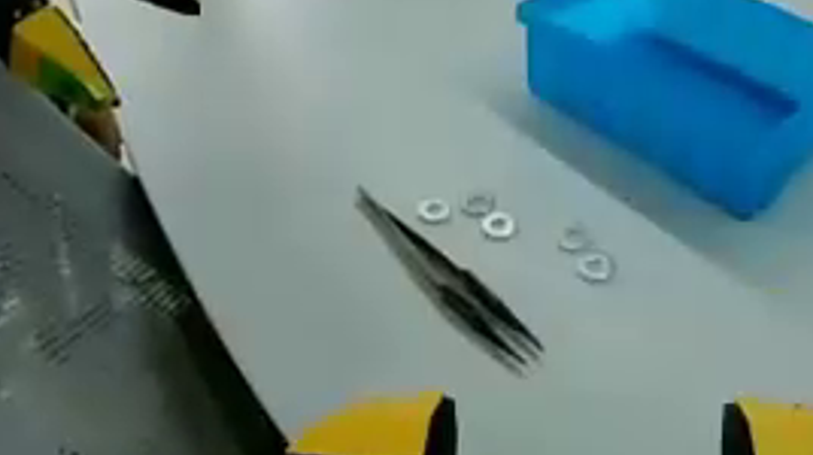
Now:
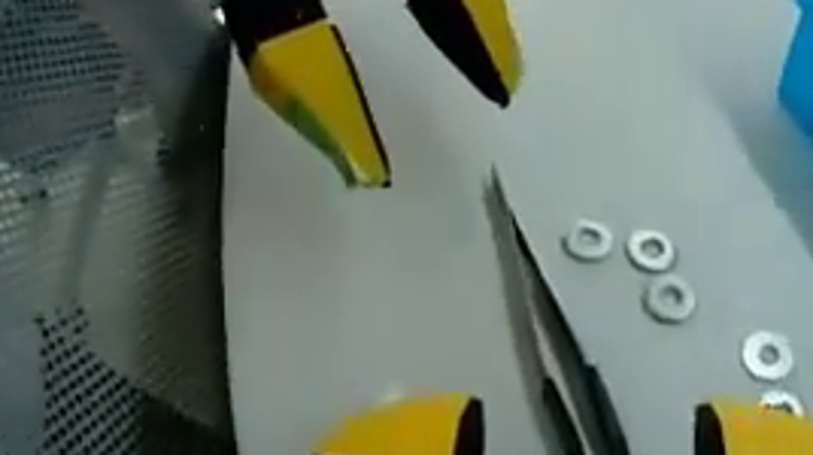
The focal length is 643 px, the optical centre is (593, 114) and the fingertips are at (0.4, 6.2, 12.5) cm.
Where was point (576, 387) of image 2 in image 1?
[459, 285]
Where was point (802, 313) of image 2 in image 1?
[586, 208]
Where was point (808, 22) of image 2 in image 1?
[533, 33]
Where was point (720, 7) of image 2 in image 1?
[469, 43]
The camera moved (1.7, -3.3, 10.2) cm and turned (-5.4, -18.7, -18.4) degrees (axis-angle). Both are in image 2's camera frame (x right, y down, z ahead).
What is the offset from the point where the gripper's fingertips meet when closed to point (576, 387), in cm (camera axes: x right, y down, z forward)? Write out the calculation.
Match in image 1: (459, 285)
Lens distortion: large, but it has little effect on this depth
Without the rotation = (459, 285) rotated by (5.4, 18.7, 18.4) degrees = (633, 203)
Shift in y = 203 - 387 = -184 px
Pixels from centre = 203 - 114 = 89 px
Depth = (focal length * move down - pixels from centre * move ahead) / shift = (643 * (-3.3) - 89 * 10.2) / (-184) = (-2121.9 - 907.8) / (-184) = -3029.7 / (-184) = 16.5 cm
Right of the camera ~ -0.5 cm
Down from the camera ~ 7.5 cm
Offset = (right, down, depth) - fingertips = (-0.5, 7.5, 16.5) - (0.4, 6.2, 12.5) = (-0.9, 1.3, 4.0) cm
If I closed now, would that point be between the fingertips? no
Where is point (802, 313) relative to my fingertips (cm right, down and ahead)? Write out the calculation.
Match in image 1: (586, 208)
Lens distortion: too large to triangulate
Depth ~ 18.4 cm
Right of the camera ~ 6.4 cm
Down from the camera ~ 6.1 cm
Offset = (right, down, depth) - fingertips = (6.4, 6.1, 18.4) - (0.4, 6.2, 12.5) = (6.0, -0.1, 5.9) cm
If I closed now, would that point be between the fingertips? no
